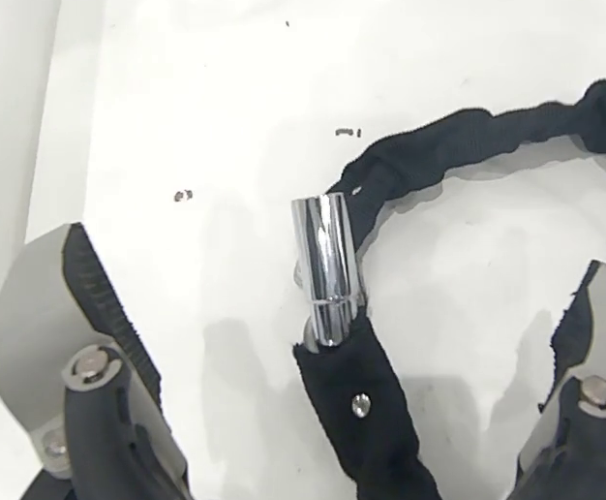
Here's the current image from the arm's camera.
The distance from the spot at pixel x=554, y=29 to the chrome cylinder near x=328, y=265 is 15.1 centimeters.
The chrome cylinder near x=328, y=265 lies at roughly 14.5 centimeters from the camera.
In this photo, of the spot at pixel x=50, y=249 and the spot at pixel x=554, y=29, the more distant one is the spot at pixel x=554, y=29.
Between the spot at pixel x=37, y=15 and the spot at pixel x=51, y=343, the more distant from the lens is the spot at pixel x=37, y=15.
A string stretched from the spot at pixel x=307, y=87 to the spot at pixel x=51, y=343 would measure 16.5 centimeters.
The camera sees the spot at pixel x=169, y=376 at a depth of 18.6 centimeters.
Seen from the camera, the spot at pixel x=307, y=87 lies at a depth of 21.7 centimeters.
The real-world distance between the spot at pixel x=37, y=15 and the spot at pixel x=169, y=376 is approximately 23.5 centimeters.
